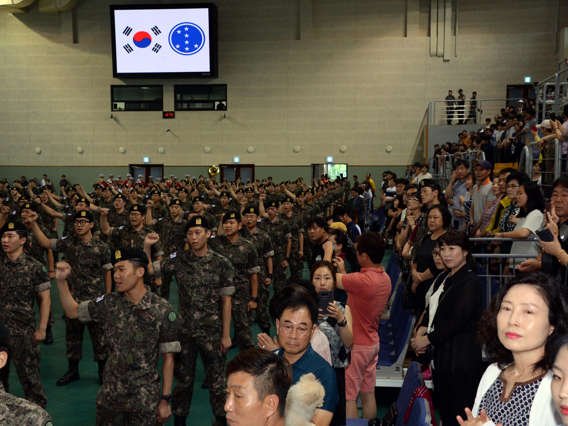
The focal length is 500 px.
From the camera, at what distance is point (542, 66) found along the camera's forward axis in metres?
21.9

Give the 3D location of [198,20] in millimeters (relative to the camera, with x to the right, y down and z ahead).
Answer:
(-3808, -8578, 22124)

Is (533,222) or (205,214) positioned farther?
(205,214)

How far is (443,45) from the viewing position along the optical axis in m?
22.3

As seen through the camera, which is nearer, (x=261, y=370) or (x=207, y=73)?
(x=261, y=370)

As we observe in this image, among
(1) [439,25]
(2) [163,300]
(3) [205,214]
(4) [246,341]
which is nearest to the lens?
(2) [163,300]

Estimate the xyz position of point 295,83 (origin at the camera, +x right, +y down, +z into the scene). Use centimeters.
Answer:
(52, -607, 2338)

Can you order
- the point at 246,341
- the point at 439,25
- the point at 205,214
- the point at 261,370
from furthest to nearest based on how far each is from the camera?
the point at 439,25 → the point at 205,214 → the point at 246,341 → the point at 261,370

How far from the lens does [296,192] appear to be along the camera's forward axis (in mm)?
16538

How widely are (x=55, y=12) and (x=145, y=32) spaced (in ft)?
16.3

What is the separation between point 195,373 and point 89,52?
883 inches

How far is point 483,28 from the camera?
22.2m

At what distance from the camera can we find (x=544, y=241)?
10.9ft

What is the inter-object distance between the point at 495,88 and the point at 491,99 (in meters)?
2.79

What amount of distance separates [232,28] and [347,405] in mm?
22156

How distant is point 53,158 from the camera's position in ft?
79.7

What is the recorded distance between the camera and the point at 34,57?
23906 mm

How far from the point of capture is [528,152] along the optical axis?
8049 millimetres

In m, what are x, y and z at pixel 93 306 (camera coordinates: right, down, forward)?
(-1.42, 0.70, 3.70)

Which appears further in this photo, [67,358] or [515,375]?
[67,358]

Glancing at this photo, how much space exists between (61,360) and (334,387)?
16.2 feet

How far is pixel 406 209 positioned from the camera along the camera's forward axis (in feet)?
26.5

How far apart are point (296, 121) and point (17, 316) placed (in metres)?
19.9
